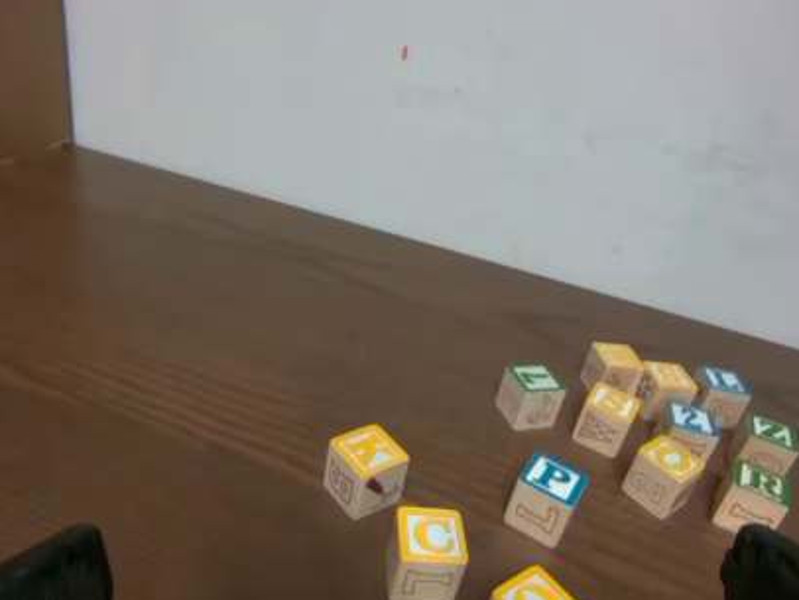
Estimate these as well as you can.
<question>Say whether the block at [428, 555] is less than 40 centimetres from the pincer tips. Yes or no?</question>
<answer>yes</answer>
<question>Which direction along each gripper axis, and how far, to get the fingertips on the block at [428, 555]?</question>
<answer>right 0.7 centimetres / down 12.9 centimetres / forward 13.0 centimetres</answer>
